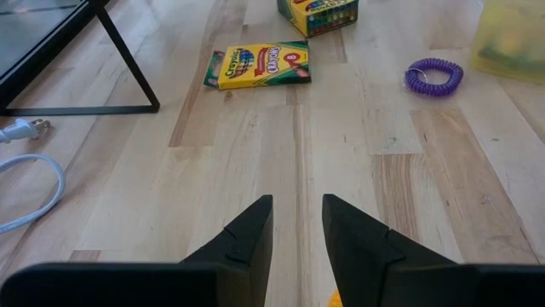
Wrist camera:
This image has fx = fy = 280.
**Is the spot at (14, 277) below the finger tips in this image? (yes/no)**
Yes.

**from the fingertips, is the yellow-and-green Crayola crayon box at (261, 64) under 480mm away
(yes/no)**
yes

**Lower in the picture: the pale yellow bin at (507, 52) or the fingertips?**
In the picture, the fingertips appear lower than the pale yellow bin at (507, 52).

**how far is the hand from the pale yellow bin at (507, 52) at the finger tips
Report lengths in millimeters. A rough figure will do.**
257mm in a straight line.

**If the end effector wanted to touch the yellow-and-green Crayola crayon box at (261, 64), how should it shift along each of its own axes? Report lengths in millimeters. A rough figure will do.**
Shift 25mm left, 47mm up and 219mm forward.

